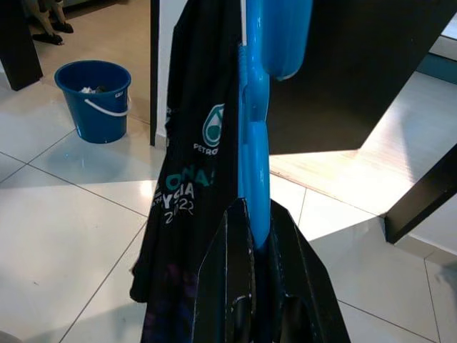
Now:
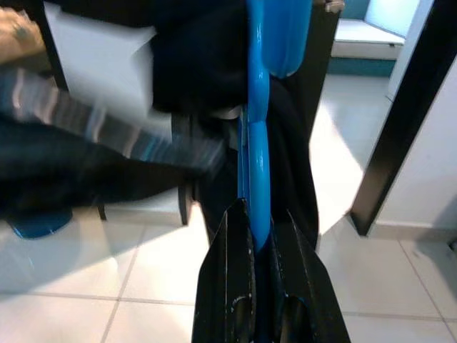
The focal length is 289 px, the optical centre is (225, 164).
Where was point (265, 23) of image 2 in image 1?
on the gripper
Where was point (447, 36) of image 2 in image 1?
out of view
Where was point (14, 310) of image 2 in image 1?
[65, 196]
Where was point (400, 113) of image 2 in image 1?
out of view
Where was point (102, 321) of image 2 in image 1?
[131, 230]
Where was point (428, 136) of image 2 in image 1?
out of view
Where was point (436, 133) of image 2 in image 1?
out of view
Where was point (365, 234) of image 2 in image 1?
[393, 242]
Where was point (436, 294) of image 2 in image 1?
[443, 321]
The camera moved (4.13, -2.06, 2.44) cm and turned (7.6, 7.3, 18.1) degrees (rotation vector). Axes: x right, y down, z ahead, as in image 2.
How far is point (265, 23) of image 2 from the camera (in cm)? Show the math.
Same point in image 1: it moves with the camera, so can't triangulate
Estimated depth ~ 8.2 cm
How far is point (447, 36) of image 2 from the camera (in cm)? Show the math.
Same point in image 1: out of view, so can't triangulate
Estimated depth ~ 81.8 cm
